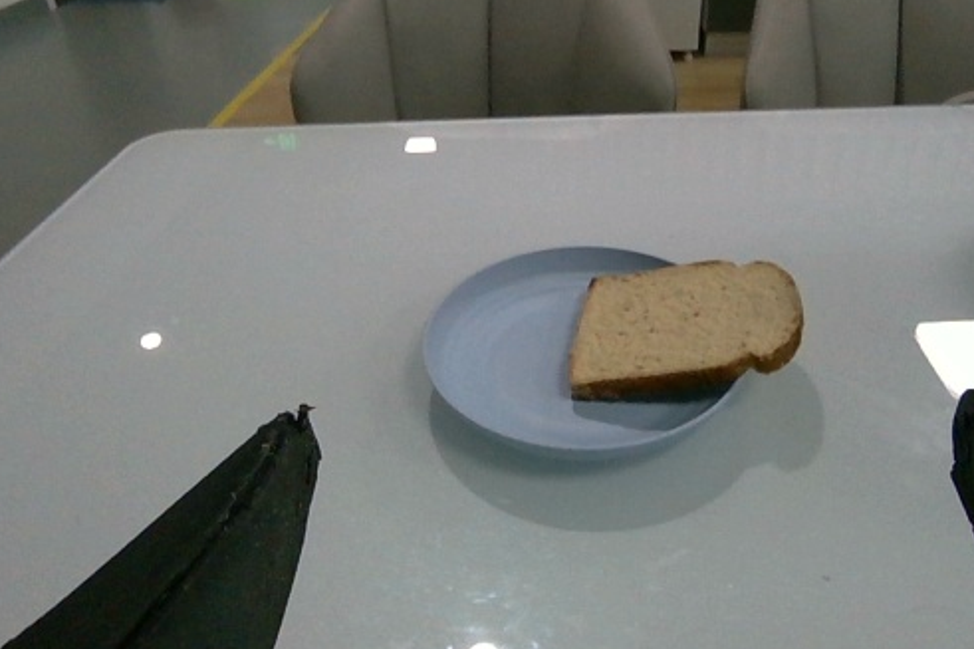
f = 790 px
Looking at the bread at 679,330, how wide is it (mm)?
135mm.

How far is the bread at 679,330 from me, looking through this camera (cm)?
47.1cm.

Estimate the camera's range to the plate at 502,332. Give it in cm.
52.4cm.

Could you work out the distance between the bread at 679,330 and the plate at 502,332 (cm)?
12.0cm.

